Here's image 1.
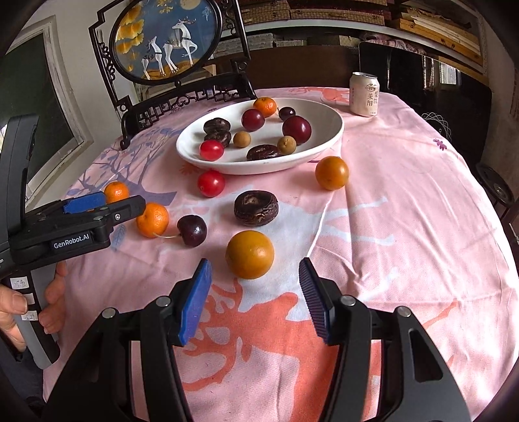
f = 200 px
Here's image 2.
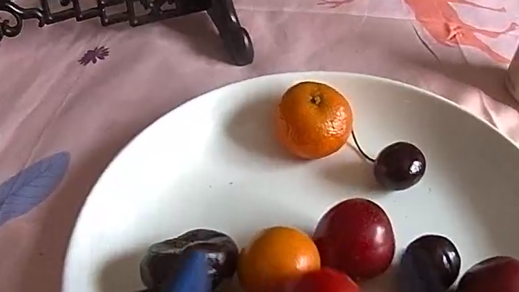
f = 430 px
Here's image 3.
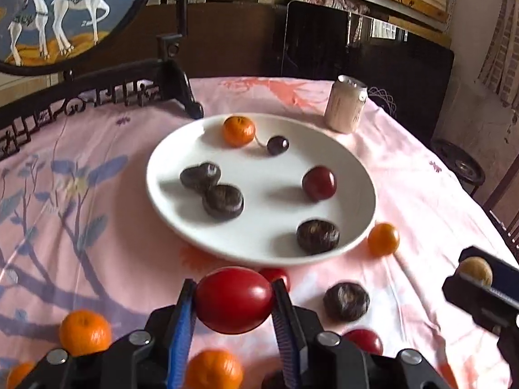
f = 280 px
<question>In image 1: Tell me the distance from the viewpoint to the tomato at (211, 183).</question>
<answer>21.5 cm</answer>
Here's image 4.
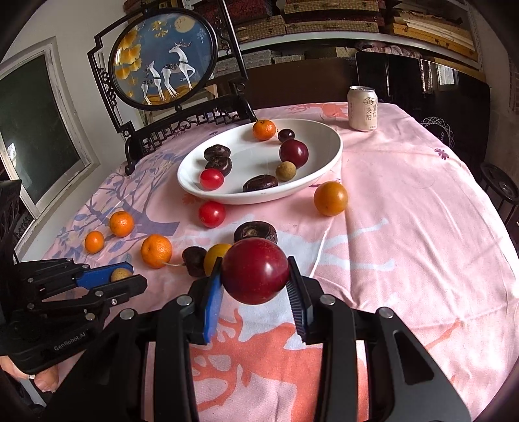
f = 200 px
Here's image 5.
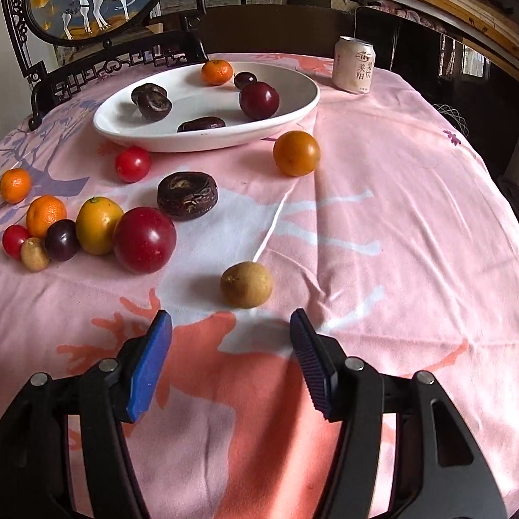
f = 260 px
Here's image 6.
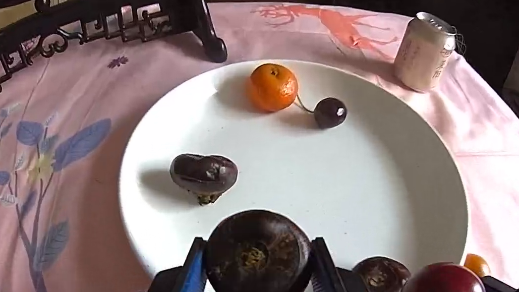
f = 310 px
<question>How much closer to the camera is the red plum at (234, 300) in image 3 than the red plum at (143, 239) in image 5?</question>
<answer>2.5 cm</answer>
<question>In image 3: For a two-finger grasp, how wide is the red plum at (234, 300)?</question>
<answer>3.2 cm</answer>
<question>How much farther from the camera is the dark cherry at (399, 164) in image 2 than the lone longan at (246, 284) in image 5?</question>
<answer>10.8 cm</answer>
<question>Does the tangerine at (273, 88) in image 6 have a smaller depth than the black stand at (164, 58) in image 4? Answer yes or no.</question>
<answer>yes</answer>
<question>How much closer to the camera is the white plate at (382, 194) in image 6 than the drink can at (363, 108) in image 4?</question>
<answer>8.3 cm</answer>
